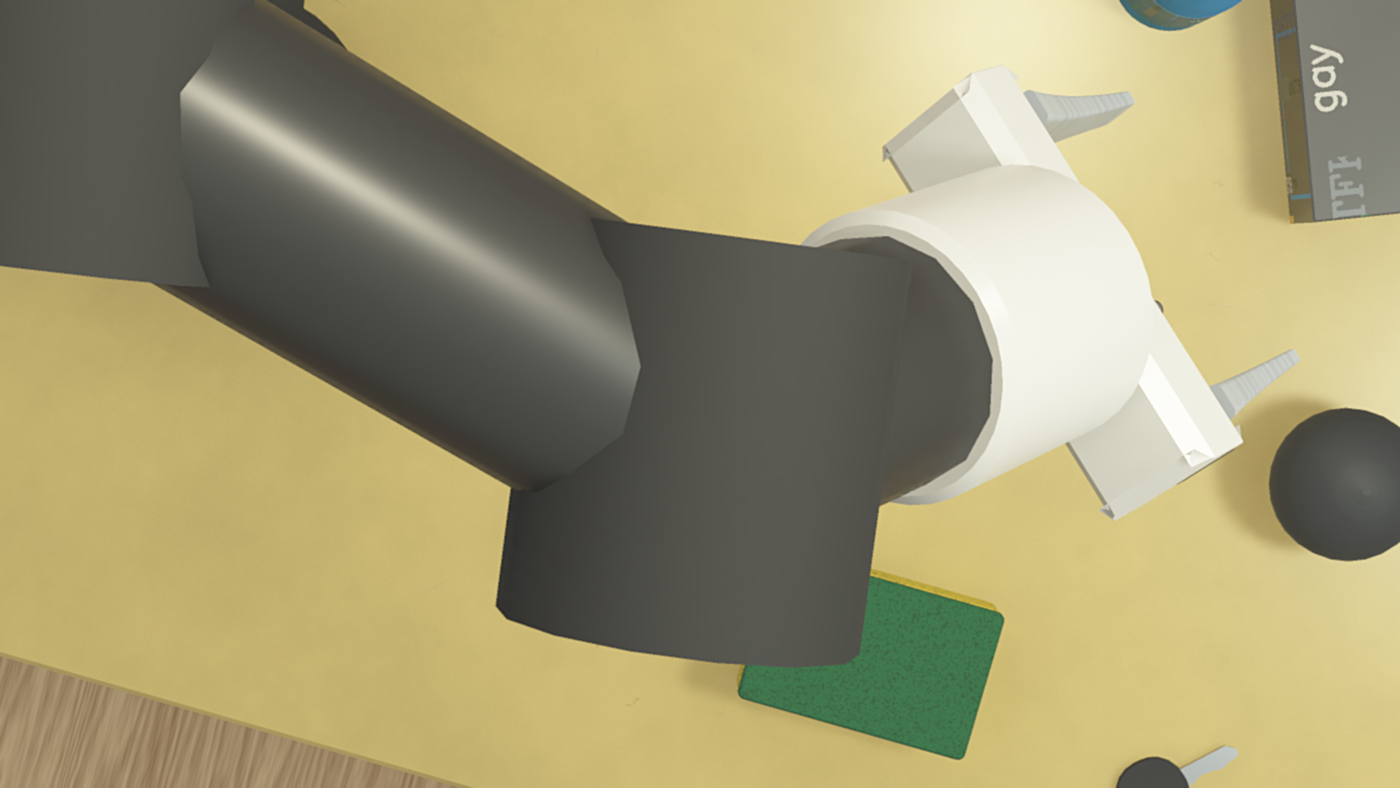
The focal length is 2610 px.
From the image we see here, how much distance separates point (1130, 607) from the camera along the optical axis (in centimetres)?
99.8

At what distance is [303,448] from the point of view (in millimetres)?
995

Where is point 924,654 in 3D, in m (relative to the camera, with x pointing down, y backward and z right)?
(0.096, -0.965, 0.083)

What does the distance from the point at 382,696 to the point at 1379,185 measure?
1.372 ft

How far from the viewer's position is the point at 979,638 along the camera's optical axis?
965 millimetres

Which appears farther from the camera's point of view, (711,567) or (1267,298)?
(1267,298)

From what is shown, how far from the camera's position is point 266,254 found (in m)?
0.52

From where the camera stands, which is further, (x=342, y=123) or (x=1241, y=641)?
(x=1241, y=641)

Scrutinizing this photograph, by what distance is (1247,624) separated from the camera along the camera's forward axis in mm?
998

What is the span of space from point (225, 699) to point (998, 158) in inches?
17.77

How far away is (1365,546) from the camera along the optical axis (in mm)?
949

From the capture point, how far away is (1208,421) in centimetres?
66.8

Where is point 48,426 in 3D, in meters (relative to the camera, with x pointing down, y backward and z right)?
(0.012, -0.995, -0.248)

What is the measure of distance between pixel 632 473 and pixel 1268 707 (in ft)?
1.73

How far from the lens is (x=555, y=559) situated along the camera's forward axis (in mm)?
548

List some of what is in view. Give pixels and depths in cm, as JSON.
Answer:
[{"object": "ball", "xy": [1339, 484], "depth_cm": 94.0}]

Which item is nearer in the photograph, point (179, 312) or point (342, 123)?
point (342, 123)

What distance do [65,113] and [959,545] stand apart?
1.837ft
